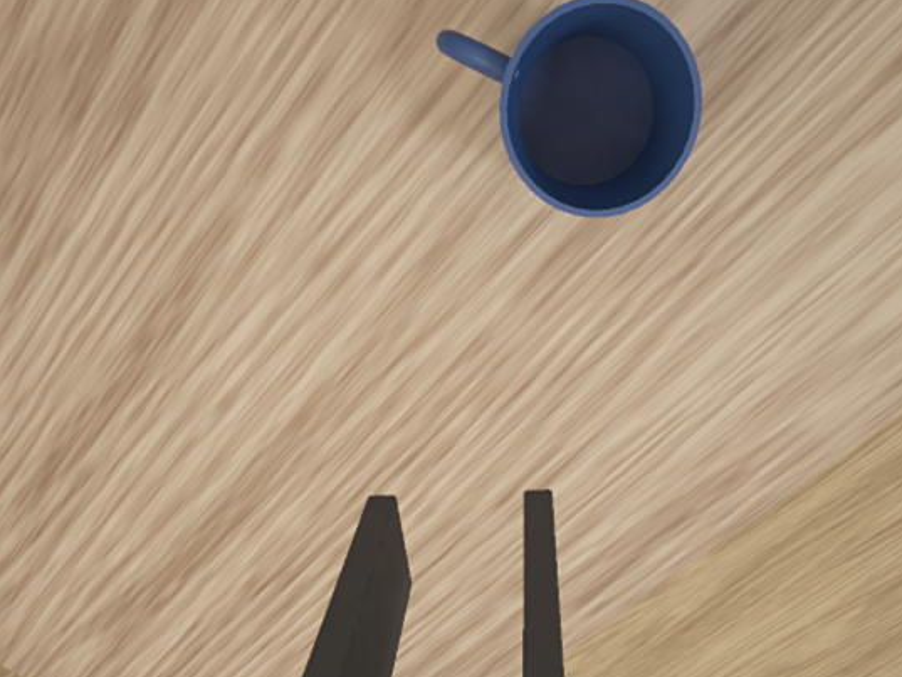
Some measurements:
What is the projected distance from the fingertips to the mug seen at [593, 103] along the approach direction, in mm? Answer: 282 mm.
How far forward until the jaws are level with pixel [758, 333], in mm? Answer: 274 mm.
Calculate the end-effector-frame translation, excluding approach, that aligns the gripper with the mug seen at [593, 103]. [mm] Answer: 48 mm right, then 55 mm up.
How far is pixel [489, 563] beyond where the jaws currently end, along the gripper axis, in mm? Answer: 268 mm.
